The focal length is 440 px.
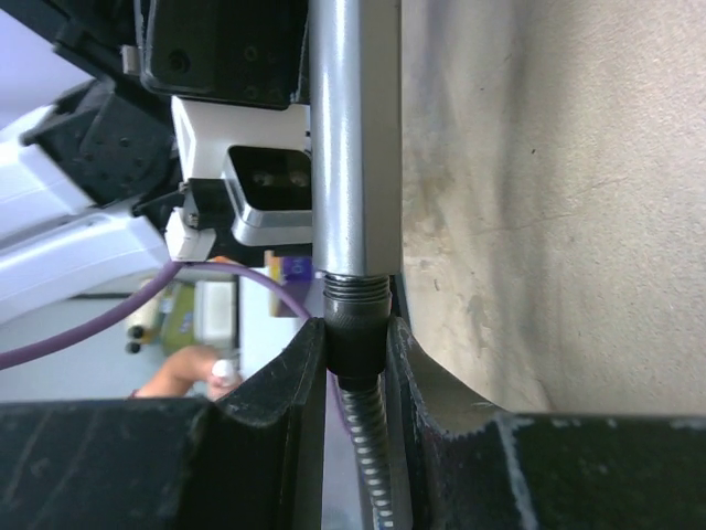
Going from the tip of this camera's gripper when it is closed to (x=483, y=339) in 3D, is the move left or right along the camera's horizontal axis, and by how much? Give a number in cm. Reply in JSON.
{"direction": "right", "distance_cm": 4.9}

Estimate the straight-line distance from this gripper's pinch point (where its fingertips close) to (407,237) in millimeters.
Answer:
113

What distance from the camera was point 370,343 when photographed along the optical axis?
12.7 centimetres

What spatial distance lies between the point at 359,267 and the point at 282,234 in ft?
0.26

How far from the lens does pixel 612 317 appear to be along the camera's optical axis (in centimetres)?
10.7

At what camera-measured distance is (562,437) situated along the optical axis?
1.27 inches

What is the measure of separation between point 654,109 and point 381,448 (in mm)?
112

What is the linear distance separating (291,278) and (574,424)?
1.847 ft

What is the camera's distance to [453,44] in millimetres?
192

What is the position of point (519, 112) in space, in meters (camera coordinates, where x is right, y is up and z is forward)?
(0.053, 0.054, 0.145)

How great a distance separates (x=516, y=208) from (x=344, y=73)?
73mm

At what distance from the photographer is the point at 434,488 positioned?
0.06 m

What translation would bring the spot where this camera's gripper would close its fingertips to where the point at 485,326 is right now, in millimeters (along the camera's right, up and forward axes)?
(49, -3, 18)

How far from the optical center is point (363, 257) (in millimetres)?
121

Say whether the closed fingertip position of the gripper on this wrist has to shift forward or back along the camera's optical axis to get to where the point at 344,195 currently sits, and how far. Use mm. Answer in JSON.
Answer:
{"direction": "back", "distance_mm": 32}

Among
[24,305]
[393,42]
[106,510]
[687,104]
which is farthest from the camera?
[24,305]

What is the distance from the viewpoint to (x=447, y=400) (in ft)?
0.26

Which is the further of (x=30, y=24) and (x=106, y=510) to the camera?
(x=30, y=24)

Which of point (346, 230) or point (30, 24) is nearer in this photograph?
point (346, 230)

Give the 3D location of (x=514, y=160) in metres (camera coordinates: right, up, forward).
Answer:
(0.052, 0.038, 0.147)

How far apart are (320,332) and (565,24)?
0.367 ft

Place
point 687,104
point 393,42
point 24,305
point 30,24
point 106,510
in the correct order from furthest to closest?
1. point 24,305
2. point 30,24
3. point 393,42
4. point 687,104
5. point 106,510

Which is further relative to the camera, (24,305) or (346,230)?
(24,305)

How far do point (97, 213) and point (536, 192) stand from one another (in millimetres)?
278

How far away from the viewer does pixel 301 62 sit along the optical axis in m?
0.17

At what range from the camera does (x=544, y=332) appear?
5.23 inches

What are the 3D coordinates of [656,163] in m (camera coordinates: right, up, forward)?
(0.065, 0.024, 0.095)
